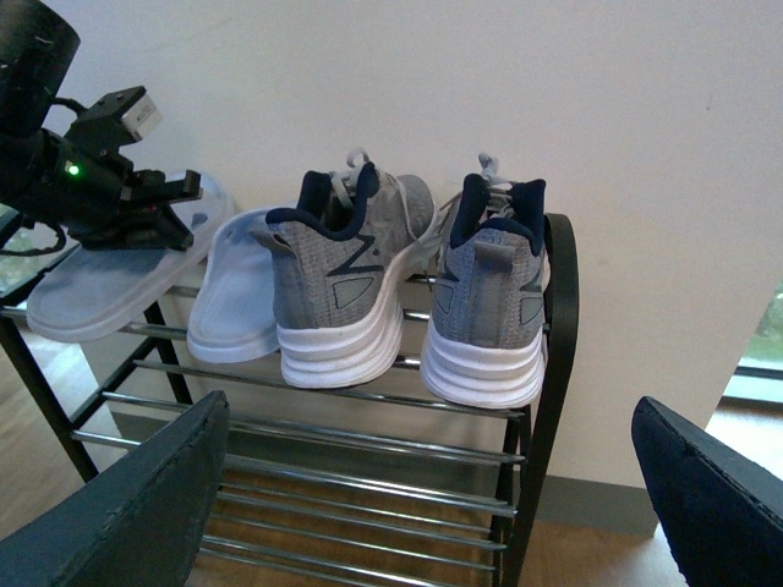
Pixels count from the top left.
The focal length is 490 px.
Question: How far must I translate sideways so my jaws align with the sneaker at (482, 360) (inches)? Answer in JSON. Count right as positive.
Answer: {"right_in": 2}

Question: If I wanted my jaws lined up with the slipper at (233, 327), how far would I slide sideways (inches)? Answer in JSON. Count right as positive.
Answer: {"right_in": -5}

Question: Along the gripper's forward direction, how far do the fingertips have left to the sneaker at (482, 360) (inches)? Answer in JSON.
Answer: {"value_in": 7}

